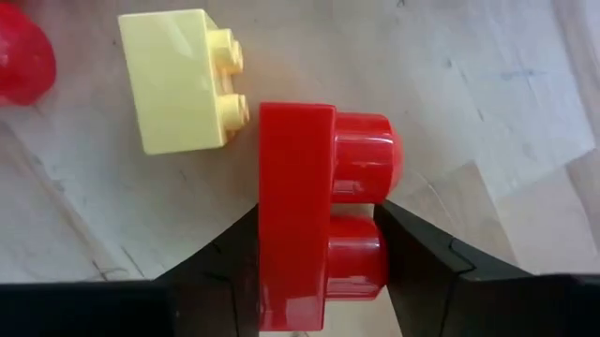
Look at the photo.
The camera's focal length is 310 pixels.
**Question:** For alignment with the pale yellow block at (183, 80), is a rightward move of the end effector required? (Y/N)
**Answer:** N

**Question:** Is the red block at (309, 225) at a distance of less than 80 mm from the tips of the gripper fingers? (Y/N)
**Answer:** Y

